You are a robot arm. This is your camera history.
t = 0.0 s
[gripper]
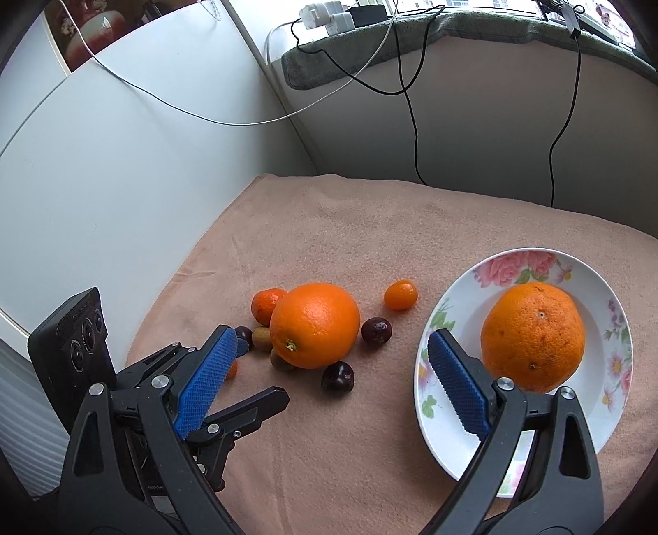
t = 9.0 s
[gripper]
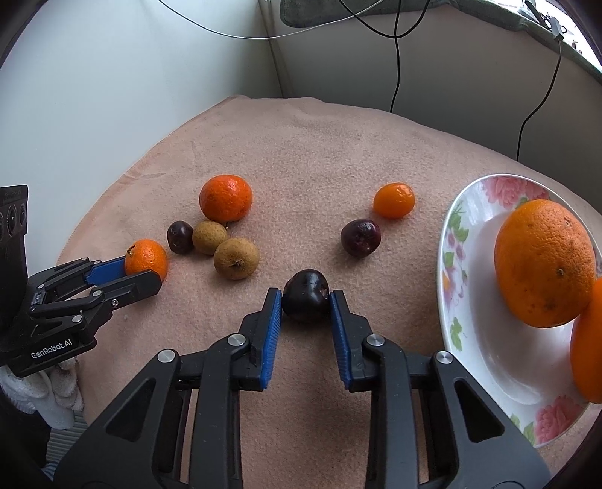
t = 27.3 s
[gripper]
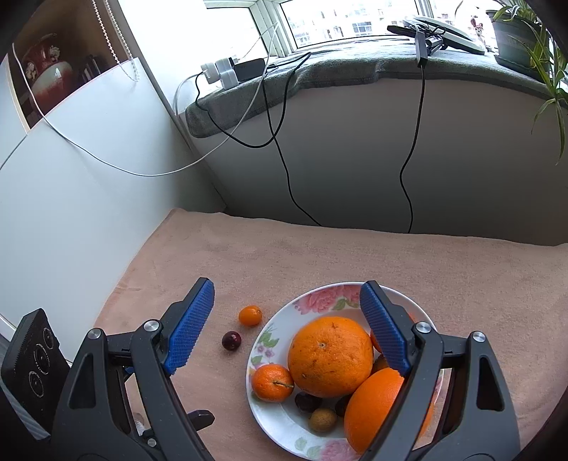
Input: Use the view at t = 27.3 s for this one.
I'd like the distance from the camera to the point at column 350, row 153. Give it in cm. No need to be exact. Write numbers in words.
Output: thirty-four centimetres
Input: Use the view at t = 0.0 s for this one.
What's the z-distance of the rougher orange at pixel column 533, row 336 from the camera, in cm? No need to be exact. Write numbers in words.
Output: ten centimetres
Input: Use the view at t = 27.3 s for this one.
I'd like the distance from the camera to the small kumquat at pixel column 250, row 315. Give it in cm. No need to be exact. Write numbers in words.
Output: twenty-three centimetres
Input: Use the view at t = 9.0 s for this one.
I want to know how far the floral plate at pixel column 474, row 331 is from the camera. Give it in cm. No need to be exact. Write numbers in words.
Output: eight centimetres
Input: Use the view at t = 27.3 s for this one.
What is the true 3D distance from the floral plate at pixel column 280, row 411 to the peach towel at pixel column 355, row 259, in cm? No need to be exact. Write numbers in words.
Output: nineteen centimetres
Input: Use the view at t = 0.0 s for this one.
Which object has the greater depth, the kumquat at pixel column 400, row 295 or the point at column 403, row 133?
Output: the point at column 403, row 133
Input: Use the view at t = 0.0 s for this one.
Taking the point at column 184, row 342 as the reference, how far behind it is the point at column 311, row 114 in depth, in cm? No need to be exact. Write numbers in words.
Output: seventeen centimetres
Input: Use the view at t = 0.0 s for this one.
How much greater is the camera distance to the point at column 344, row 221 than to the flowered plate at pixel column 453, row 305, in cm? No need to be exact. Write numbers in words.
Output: thirteen centimetres
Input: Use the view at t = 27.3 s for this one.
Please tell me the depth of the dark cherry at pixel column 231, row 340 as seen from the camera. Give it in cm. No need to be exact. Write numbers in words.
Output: twenty-one centimetres
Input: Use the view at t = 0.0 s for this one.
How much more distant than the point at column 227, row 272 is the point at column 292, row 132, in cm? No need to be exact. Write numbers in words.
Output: seventeen centimetres
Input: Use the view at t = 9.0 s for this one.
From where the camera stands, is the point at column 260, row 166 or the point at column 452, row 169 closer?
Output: the point at column 452, row 169
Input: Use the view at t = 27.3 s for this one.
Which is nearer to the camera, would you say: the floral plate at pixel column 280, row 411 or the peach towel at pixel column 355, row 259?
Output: the floral plate
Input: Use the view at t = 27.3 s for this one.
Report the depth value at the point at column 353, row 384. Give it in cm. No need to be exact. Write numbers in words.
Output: twelve centimetres
